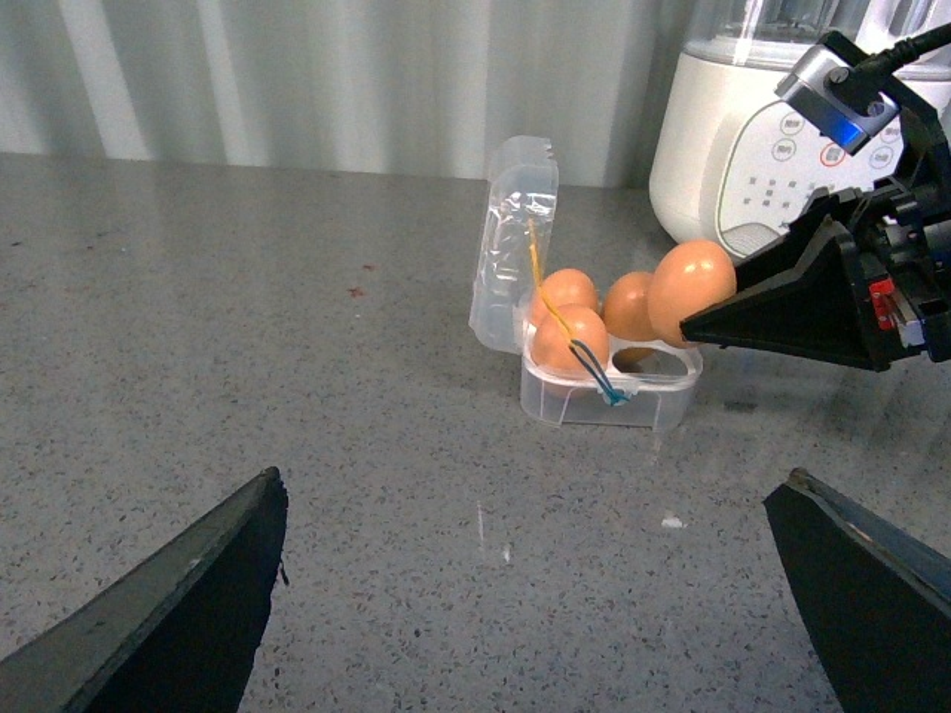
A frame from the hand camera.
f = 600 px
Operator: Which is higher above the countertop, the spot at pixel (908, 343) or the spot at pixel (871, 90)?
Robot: the spot at pixel (871, 90)
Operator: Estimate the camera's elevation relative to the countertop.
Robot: about 0.199m
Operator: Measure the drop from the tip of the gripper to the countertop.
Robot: about 0.128m
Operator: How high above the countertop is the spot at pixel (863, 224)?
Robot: about 0.127m
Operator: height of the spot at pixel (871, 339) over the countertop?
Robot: about 0.085m
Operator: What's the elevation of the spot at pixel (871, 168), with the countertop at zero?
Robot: about 0.106m
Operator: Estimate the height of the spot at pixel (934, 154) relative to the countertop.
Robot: about 0.158m
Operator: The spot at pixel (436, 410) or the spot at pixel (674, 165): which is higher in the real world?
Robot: the spot at pixel (674, 165)
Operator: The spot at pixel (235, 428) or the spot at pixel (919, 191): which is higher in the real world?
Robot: the spot at pixel (919, 191)
